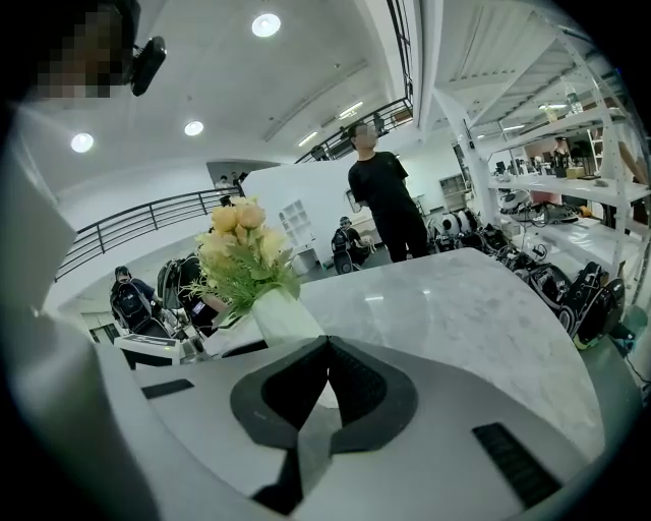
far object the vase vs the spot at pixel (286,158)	the spot at pixel (286,158)
